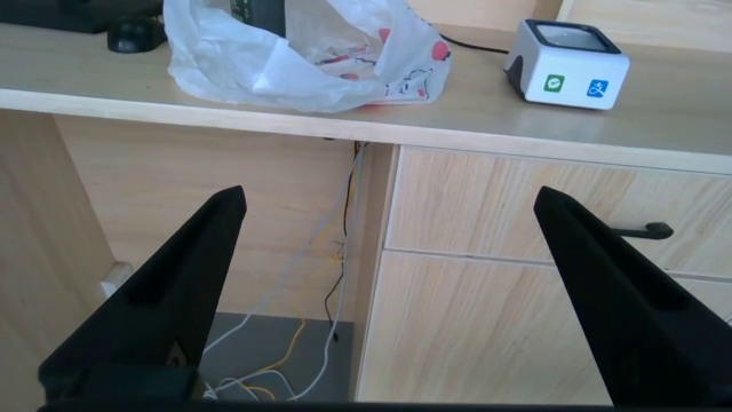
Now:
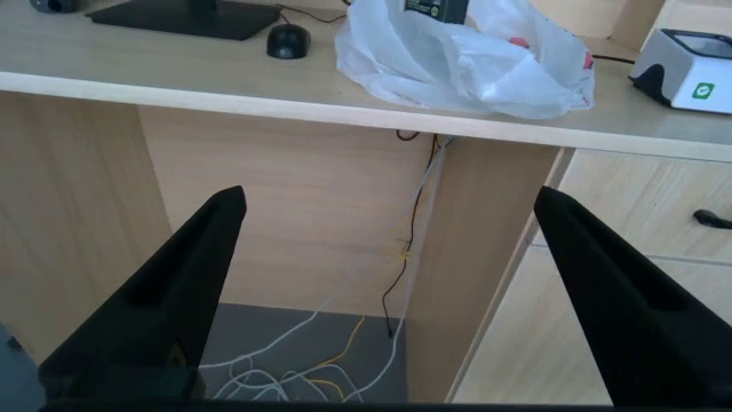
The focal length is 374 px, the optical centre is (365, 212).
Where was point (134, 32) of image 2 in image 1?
out of view
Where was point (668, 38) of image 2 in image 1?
[528, 28]
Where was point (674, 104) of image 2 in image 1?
[527, 98]
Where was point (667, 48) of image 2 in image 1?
[525, 38]
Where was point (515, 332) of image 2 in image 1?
[395, 339]
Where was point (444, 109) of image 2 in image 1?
[249, 103]
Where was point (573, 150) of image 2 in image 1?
[399, 147]
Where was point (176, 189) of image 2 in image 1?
[103, 190]
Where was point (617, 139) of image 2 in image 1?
[442, 134]
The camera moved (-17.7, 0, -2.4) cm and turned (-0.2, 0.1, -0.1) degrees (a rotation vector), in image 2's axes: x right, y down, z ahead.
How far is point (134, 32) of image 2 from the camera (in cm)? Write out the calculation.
Same point in image 1: out of view, so can't triangulate
Depth ≈ 48.7 cm
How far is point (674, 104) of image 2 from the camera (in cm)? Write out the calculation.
Same point in image 1: (527, 98)
Lens distortion: small
With the camera's turn undone = (527, 98) rotated by (0.2, -0.1, 0.1) degrees = (527, 97)
Parallax in x = 527 - 674 = -147 px
Pixels from centre = 527 - 365 = 162 px
Depth = (focal length · move right - pixels from centre · move ahead) / parallax = (374 · (-17.7) - 162 · (-2.4)) / (-147) = (-6619.8 - (-388.8)) / (-147) = -6231 / (-147) = 42.4 cm
